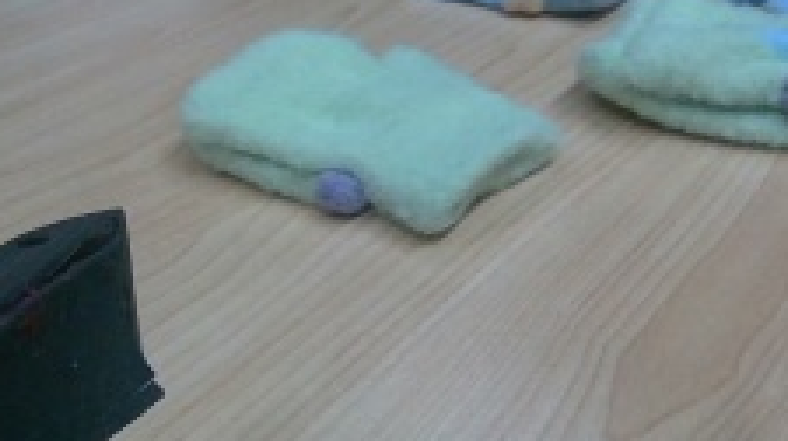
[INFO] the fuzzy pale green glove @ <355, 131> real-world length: 0.114 meters.
